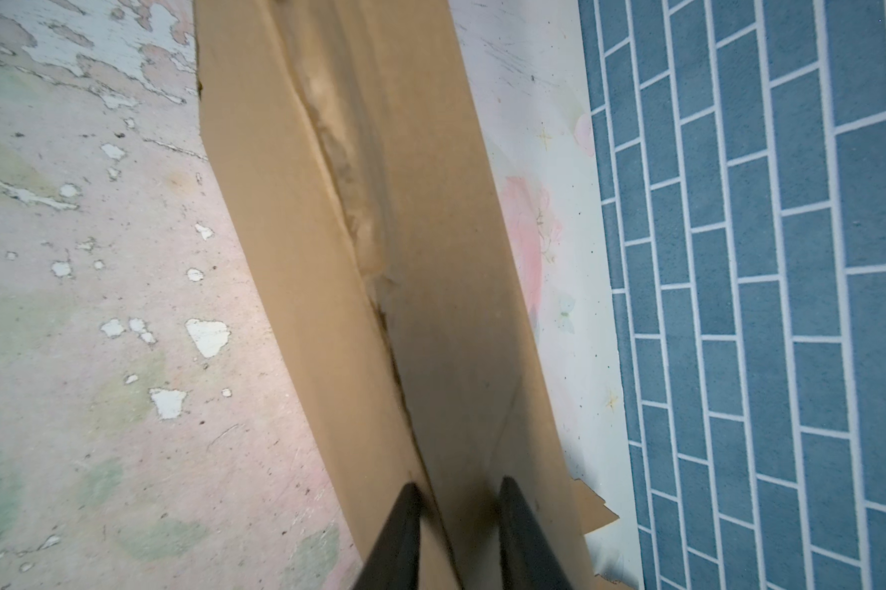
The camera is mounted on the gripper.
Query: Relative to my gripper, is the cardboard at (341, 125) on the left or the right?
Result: Left
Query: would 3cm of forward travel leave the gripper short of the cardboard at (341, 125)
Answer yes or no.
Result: No
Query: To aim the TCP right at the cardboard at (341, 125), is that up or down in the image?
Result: Up
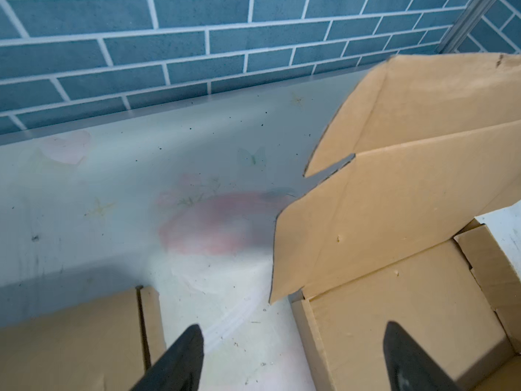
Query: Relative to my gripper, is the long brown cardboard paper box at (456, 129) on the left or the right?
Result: Right
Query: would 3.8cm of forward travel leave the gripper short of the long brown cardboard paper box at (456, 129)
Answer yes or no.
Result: Yes
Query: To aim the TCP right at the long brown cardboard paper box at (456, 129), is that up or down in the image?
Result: Up
